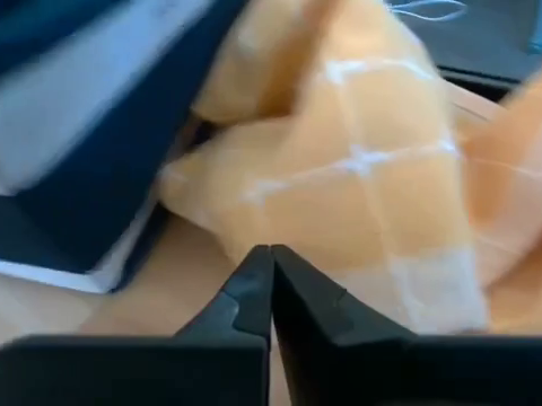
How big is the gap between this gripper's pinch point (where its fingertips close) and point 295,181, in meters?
0.029

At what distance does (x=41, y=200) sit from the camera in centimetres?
11.4

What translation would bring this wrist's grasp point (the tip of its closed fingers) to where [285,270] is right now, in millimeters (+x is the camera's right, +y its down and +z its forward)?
(3, -3, -23)

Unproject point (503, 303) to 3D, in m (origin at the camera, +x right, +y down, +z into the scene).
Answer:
(0.094, 0.041, 0.157)

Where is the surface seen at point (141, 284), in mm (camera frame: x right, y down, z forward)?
(-66, 42, 180)

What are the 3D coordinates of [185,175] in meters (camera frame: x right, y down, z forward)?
(-0.039, -0.013, 0.165)

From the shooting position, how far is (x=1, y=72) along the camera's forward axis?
0.294ft

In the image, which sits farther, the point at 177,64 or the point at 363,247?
the point at 177,64

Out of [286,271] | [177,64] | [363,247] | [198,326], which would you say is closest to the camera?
[198,326]

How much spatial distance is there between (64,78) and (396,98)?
103mm

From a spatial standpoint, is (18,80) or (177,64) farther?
(177,64)

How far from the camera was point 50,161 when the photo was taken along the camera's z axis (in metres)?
0.111

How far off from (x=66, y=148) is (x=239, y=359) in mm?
109

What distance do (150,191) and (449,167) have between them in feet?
0.403

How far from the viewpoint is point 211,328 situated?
0.060m

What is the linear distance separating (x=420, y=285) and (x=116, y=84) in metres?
0.121

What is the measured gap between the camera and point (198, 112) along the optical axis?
189 millimetres

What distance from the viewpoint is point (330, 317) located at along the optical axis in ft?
0.213

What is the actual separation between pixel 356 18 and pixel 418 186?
0.211 feet

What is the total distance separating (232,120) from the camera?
0.191 metres

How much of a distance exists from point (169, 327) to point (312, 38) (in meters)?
0.143

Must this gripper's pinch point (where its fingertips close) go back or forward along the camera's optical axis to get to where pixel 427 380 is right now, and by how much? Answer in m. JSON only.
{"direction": "back", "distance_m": 0.073}

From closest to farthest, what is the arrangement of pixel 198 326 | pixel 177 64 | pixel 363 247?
pixel 198 326 → pixel 363 247 → pixel 177 64

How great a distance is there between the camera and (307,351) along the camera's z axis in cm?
7.1

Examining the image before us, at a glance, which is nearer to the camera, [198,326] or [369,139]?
[198,326]

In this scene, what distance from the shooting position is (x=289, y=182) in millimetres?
120

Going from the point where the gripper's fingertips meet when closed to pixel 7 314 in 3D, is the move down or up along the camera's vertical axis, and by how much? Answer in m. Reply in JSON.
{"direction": "down", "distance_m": 0.036}
